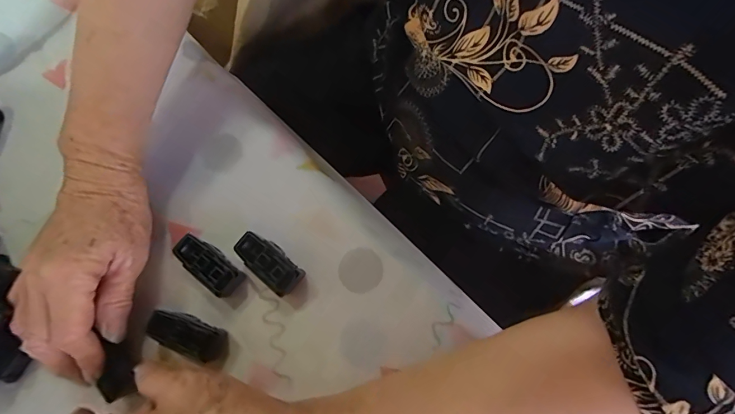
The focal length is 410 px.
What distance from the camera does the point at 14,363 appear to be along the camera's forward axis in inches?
11.41

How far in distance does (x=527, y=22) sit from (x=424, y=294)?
18.5 cm

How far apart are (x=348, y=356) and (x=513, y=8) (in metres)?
0.23

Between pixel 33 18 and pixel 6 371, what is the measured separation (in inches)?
11.57

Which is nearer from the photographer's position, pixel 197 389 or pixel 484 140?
pixel 197 389

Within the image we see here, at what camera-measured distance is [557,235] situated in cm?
34.6

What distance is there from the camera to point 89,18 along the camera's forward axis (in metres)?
0.26

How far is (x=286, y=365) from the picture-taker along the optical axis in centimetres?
29.0

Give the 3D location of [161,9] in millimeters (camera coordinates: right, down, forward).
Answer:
(-134, -129, 271)

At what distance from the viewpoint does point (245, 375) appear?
291 mm

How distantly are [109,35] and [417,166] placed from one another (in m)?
0.25

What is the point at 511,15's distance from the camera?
216 mm

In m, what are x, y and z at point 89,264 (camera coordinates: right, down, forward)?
(-0.172, 0.036, 0.257)

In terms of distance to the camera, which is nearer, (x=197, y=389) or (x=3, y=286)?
(x=197, y=389)

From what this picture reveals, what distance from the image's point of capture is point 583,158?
219 mm

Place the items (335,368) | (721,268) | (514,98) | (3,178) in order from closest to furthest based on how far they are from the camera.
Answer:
(721,268)
(514,98)
(335,368)
(3,178)

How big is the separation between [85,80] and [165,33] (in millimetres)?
59

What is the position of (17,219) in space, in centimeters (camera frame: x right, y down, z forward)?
(-27.9, 1.0, 33.0)

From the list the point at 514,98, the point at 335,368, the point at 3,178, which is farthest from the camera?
the point at 3,178

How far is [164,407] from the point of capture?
0.24m

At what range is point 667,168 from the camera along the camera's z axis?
0.21 m

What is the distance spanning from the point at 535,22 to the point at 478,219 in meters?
0.20

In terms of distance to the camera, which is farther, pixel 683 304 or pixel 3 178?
pixel 3 178
